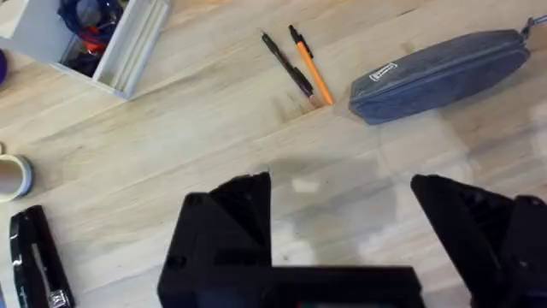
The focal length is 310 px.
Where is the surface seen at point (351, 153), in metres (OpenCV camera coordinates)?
(0.126, -0.006, 0.486)

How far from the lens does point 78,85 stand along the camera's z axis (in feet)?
1.78

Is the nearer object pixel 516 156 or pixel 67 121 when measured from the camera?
pixel 516 156

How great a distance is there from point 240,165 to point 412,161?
266 mm

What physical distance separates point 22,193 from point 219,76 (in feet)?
1.28

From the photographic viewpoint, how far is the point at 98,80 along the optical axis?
0.49 m

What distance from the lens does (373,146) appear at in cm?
48.3

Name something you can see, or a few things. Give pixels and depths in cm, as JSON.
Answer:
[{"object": "bag", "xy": [440, 73], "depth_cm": 39.1}]

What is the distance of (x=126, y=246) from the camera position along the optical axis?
512mm

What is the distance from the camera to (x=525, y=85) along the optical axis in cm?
46.6

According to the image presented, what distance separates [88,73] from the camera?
518 millimetres

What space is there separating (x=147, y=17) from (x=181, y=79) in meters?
0.11

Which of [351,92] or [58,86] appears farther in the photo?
[58,86]

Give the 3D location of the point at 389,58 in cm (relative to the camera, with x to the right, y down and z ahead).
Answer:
(18.6, -15.5, 49.0)

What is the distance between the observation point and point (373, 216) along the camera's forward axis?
0.47m

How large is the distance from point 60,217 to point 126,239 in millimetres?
124

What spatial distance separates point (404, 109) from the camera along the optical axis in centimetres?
44.0

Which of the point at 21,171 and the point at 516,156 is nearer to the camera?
the point at 516,156
